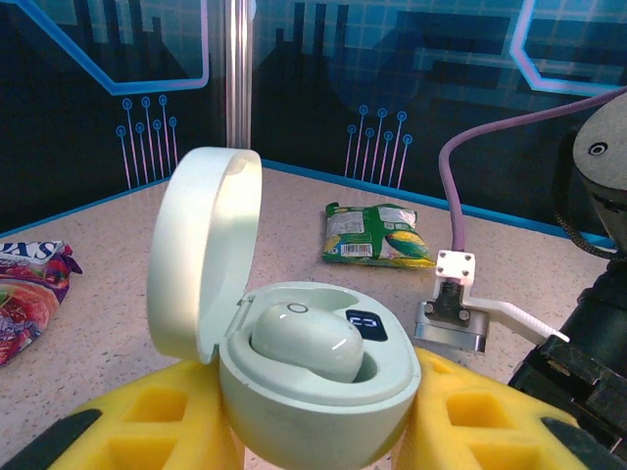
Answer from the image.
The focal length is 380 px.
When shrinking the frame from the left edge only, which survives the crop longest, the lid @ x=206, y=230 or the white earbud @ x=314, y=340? the white earbud
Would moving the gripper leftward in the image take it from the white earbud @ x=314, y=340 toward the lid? yes
